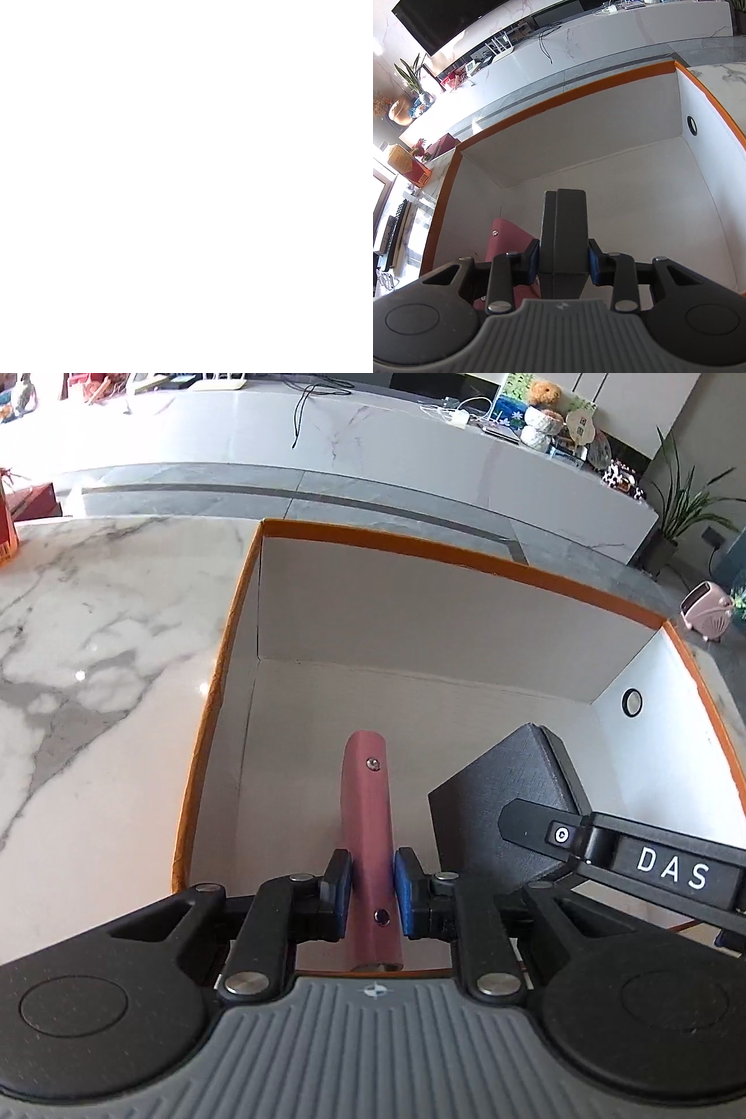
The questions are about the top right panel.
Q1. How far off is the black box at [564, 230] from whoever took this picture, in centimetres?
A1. 12.0 cm.

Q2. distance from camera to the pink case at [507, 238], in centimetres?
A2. 18.8 cm.

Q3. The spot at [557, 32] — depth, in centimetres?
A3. 122.0 cm.

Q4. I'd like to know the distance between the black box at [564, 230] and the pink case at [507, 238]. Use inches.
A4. 3.4 in.

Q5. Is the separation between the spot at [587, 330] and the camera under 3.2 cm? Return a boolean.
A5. False

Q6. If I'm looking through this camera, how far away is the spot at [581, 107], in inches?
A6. 9.0 in.

